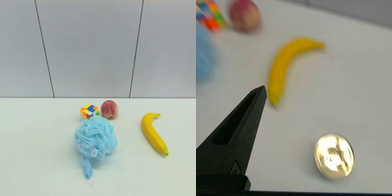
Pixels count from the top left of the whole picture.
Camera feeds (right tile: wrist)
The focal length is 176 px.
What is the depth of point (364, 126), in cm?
36.0
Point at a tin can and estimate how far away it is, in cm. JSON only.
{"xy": [334, 156], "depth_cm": 28.7}
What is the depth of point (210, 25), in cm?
47.5
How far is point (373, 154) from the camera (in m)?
0.33
